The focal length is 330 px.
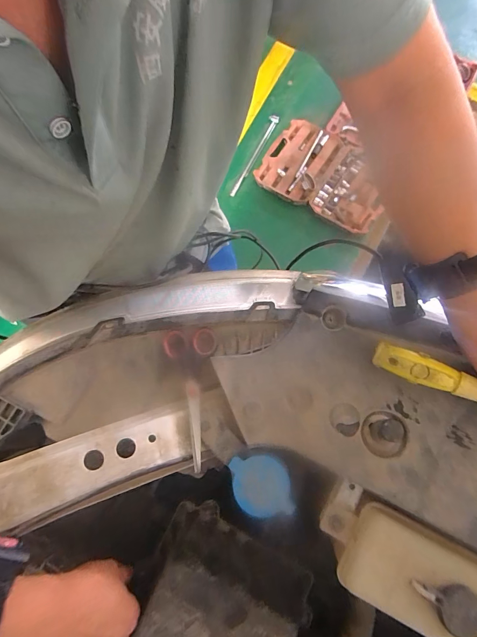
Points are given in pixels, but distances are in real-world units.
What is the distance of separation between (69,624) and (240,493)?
183mm

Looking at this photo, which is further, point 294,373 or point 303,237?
point 303,237

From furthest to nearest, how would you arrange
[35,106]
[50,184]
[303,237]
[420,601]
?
[303,237] → [420,601] → [50,184] → [35,106]

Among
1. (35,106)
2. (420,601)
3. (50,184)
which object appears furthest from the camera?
(420,601)

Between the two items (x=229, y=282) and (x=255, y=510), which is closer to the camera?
(x=255, y=510)

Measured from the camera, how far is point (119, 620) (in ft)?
1.047

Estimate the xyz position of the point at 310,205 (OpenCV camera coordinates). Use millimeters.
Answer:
(312, -484, 1463)

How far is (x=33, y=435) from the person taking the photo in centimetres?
51.2

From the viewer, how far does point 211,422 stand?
0.357 meters

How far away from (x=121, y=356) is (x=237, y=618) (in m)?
0.310

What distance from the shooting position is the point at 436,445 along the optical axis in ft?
1.080

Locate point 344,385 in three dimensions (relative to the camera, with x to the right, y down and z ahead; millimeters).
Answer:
(114, 72, 351)

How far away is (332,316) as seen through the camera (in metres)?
0.382

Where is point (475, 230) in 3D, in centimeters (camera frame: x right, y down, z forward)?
(20.0, -7.3, 28.1)

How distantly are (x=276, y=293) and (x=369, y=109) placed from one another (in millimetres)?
204

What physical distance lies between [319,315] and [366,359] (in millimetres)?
70

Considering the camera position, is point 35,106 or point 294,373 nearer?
point 35,106

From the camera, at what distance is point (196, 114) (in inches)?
10.17

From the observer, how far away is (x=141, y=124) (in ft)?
0.738

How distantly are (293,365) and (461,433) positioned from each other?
0.181 meters

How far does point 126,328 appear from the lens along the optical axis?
0.384 metres

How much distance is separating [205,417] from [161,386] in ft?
0.204

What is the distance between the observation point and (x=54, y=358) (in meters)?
0.379
